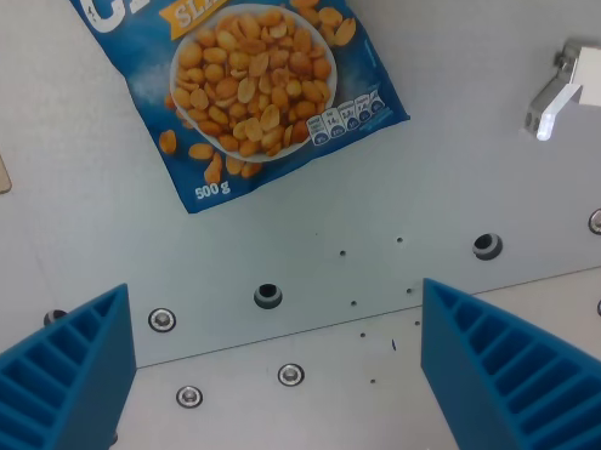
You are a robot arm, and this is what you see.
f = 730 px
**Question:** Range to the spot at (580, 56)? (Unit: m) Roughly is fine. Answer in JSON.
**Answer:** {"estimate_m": 0.33}

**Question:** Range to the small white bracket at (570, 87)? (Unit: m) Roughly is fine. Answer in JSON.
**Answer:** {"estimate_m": 0.34}

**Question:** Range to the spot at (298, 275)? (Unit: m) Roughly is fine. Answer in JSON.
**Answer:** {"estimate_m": 0.38}

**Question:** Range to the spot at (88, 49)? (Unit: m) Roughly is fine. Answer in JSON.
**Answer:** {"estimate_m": 0.33}

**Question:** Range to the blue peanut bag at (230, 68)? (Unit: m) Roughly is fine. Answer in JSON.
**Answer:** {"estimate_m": 0.32}

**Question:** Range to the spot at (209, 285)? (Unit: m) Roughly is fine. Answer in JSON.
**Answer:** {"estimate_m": 0.38}

